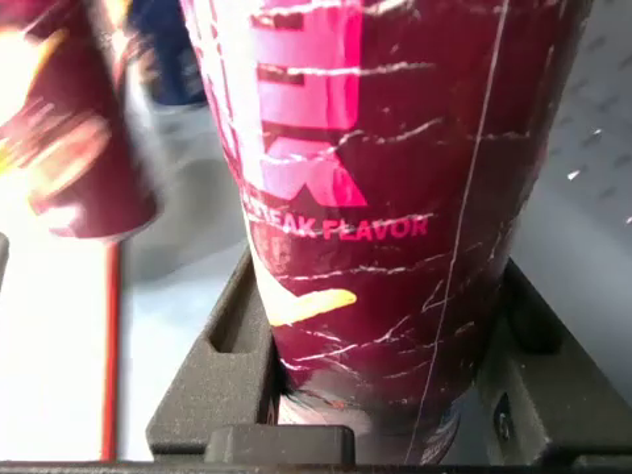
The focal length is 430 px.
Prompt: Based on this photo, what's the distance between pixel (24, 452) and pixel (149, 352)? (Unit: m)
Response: About 0.063 m.

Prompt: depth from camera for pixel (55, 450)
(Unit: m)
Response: About 0.193 m.

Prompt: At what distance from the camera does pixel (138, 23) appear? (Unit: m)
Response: About 0.347 m.

